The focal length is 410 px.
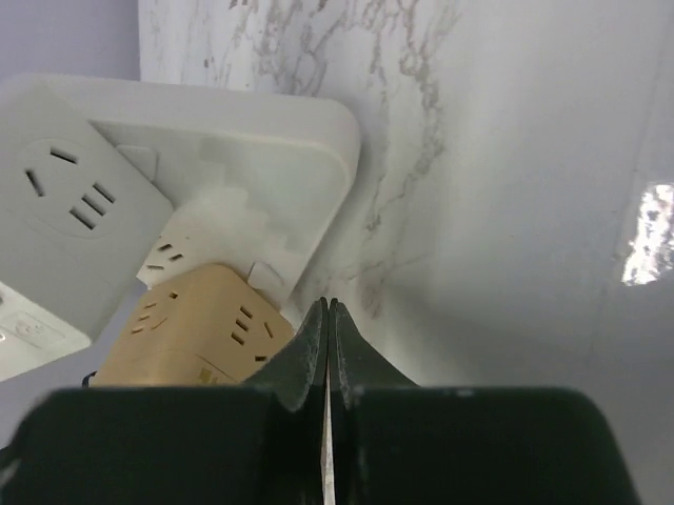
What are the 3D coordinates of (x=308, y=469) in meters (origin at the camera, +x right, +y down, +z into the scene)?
(-0.004, 0.031, 0.059)

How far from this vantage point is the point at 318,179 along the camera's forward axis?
138mm

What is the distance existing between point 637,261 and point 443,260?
0.052m

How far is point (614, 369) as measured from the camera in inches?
3.49

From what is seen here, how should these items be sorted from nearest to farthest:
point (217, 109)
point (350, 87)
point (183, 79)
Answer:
point (217, 109) < point (350, 87) < point (183, 79)

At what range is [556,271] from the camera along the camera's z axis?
0.321 ft

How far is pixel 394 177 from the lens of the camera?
14.3 cm

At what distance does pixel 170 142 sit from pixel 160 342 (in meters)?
0.075

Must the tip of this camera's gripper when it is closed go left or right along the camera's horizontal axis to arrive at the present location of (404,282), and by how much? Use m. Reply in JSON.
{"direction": "right", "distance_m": 0.026}

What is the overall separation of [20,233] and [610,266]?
143mm

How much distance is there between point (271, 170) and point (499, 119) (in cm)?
7.1

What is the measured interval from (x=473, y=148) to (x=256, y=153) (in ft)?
0.216

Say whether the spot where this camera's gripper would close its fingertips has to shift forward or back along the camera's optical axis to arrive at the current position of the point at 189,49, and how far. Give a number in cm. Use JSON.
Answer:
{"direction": "forward", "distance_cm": 19.1}

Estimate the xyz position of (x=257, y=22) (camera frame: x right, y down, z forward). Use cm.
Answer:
(-4.3, -12.9, 22.7)

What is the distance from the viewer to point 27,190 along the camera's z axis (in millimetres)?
108

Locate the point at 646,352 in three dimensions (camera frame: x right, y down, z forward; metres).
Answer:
(0.064, 0.020, 0.084)

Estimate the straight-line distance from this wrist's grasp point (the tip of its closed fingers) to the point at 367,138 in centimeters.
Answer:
6.6

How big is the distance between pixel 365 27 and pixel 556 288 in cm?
11.3

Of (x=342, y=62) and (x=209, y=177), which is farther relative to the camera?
(x=342, y=62)

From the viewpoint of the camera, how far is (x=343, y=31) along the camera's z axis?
161 mm

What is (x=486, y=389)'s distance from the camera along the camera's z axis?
0.034 m

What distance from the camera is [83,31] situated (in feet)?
1.722

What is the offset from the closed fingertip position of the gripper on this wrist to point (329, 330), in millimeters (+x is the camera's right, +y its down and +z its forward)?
(0, 1, -35)

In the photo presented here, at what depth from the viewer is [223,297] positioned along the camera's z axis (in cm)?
16.6

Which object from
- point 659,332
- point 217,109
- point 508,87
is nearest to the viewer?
point 659,332

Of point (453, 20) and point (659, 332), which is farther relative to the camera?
point (453, 20)

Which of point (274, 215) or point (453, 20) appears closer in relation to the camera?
point (453, 20)
